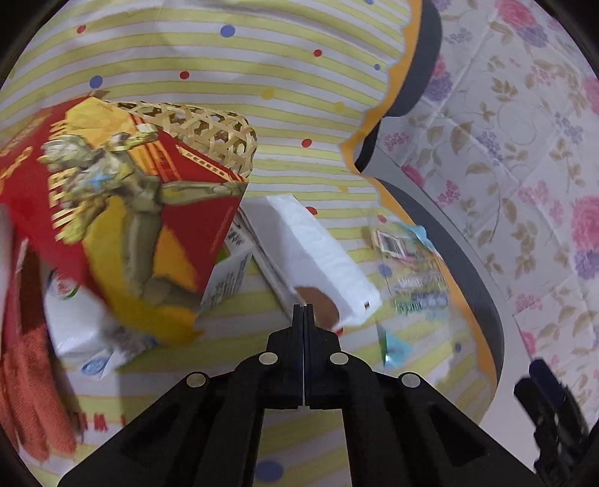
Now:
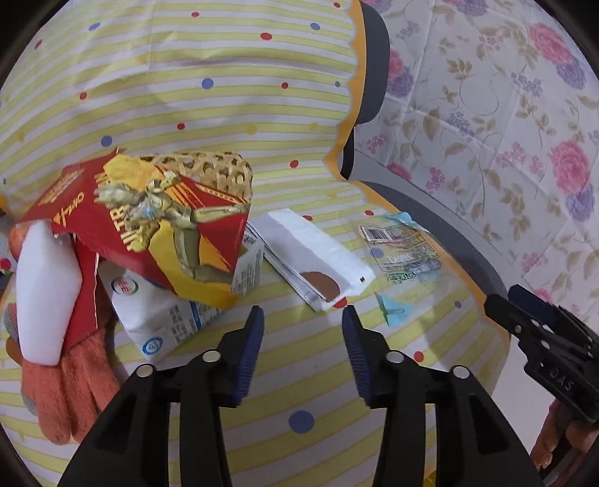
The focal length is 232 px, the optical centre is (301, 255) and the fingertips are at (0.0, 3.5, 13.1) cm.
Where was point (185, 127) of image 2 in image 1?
[189, 77]
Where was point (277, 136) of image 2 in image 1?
[296, 108]
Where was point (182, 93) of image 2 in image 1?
[195, 37]
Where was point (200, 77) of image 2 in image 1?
[220, 22]
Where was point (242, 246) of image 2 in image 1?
[223, 247]
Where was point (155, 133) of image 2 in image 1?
[152, 80]
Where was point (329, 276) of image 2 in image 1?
[329, 296]
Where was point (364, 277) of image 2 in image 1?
[369, 303]
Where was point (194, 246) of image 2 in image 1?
[150, 243]
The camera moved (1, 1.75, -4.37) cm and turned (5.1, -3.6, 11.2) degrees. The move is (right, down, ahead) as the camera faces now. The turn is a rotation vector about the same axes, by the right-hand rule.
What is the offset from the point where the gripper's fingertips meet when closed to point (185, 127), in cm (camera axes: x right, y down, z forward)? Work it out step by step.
Same point in image 1: (189, 77)
Lens distortion: too large to triangulate
Depth by eye ≈ 21.8 cm
Right of the camera ≈ -13.7 cm
Down from the camera ≈ -15.1 cm
From the fingertips = (right, down, depth) - fingertips = (-13.7, -15.1, 21.8) - (0.0, 3.5, 13.1) = (-13.7, -18.6, 8.7) cm
Is that point where the fingertips would close? no
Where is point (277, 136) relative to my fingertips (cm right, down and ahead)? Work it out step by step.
Same point in image 1: (296, 108)
Lens distortion: too large to triangulate
Depth by eye ≈ 29.3 cm
Right of the camera ≈ -3.3 cm
Down from the camera ≈ -16.6 cm
From the fingertips = (right, down, depth) - fingertips = (-3.3, -16.6, 29.3) - (0.0, 3.5, 13.1) = (-3.3, -20.1, 16.2) cm
Is that point where the fingertips would close? no
